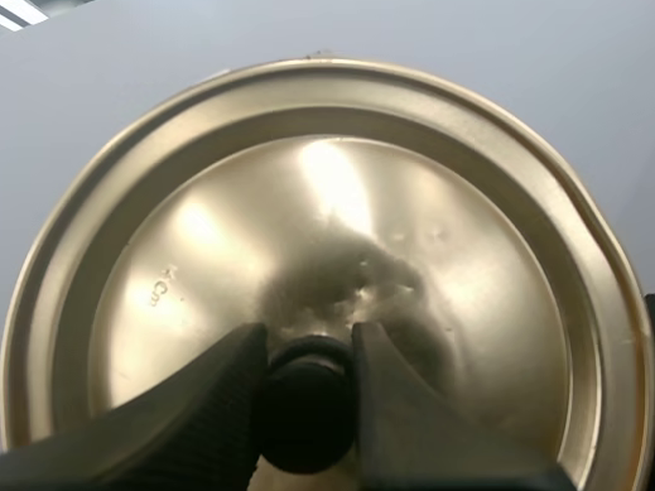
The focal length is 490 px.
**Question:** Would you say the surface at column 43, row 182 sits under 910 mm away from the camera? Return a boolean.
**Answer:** True

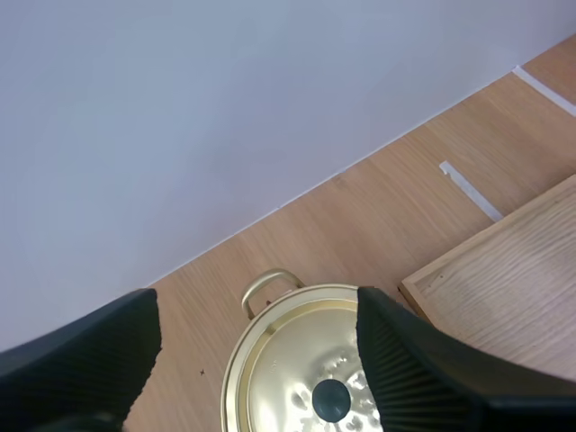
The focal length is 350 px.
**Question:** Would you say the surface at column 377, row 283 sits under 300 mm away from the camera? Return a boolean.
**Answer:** False

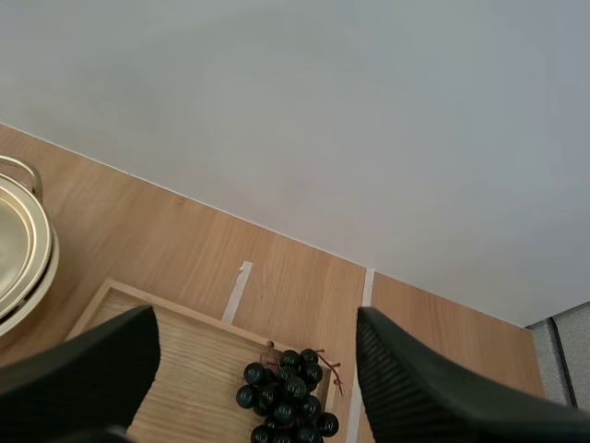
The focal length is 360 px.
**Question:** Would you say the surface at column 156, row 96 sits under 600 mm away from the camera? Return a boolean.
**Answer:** True

